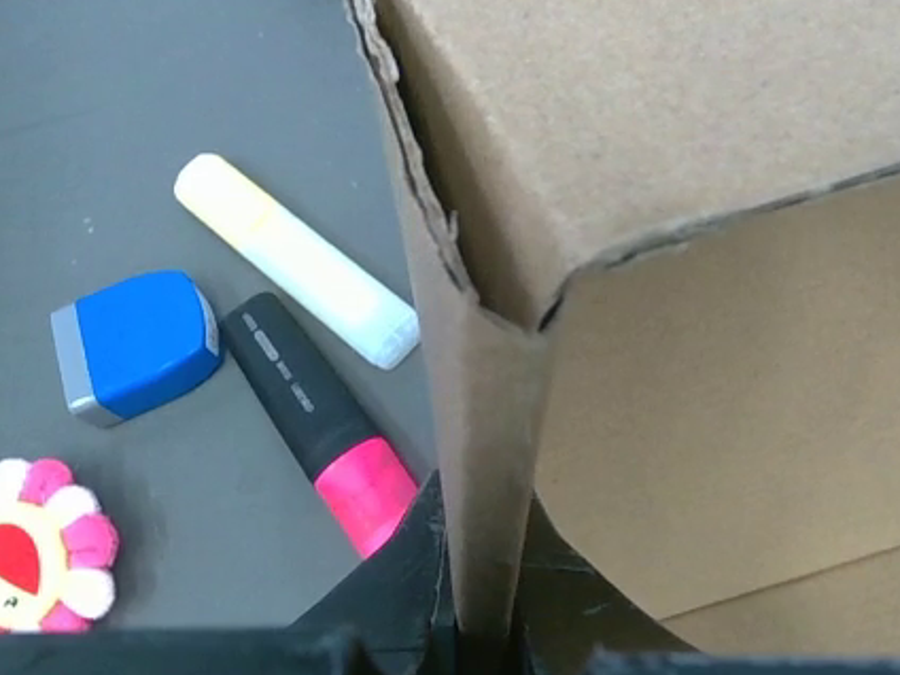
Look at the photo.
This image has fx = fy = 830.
the blue eraser grasp width (m) = 0.054
the blue eraser @ (139, 342) / the pink-capped marker @ (327, 431) distance (m) = 0.076
